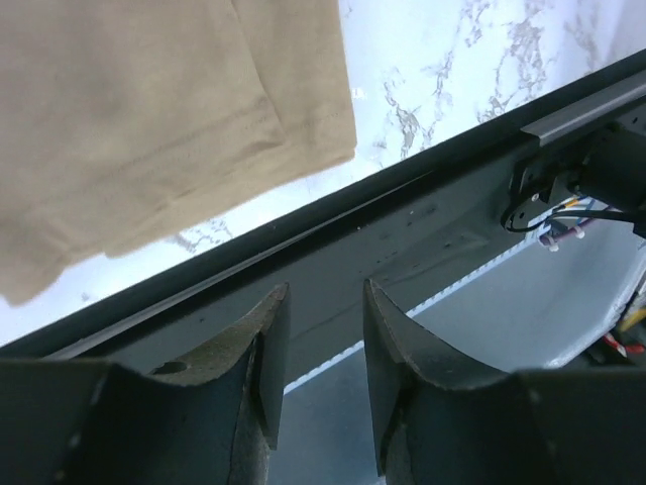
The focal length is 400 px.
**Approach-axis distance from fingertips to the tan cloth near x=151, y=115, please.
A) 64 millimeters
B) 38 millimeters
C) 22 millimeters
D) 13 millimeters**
A) 64 millimeters

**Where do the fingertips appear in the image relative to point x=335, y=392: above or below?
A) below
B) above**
B) above

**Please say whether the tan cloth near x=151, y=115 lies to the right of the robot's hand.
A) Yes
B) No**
B) No

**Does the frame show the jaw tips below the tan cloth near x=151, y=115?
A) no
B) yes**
B) yes

